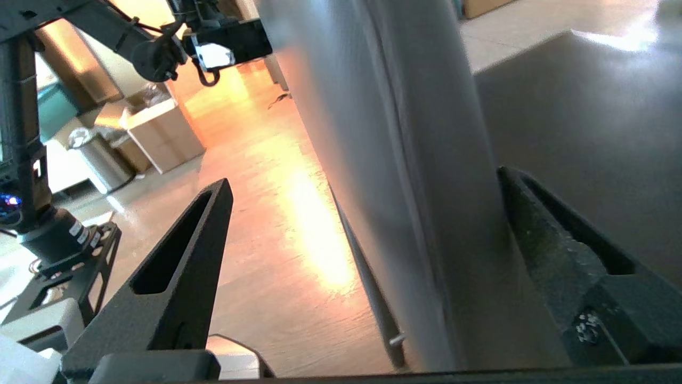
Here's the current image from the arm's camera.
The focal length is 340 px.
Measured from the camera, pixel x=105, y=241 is 0.700 metres away.
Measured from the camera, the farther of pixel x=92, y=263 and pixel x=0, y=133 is pixel x=92, y=263.
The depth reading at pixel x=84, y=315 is 0.568 metres.
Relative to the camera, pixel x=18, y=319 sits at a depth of 0.563 metres.
